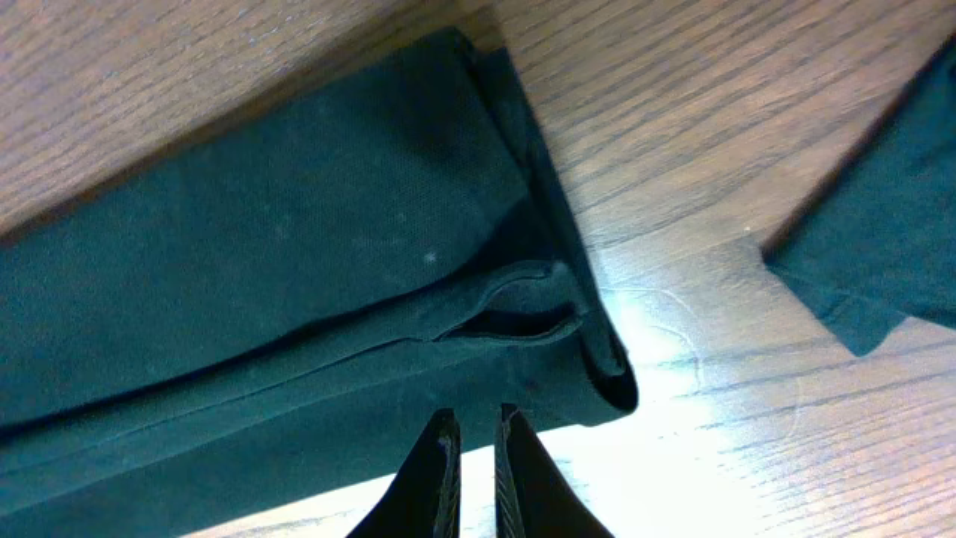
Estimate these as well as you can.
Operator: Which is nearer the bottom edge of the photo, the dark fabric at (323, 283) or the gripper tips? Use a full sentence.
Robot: The gripper tips are nearer the bottom of the photo than the dark fabric at (323, 283).
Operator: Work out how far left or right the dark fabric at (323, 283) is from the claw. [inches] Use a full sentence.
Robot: Compared with the fingertips, the dark fabric at (323, 283) sits off to the side by 2.1 inches to the left.
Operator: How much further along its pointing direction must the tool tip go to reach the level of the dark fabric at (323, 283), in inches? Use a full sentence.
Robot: The forward distance from the fingertips along the tool axis to the dark fabric at (323, 283) is 3.2 inches.
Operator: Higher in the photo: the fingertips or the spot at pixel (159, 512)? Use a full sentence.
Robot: In the photo, the fingertips appear higher than the spot at pixel (159, 512).
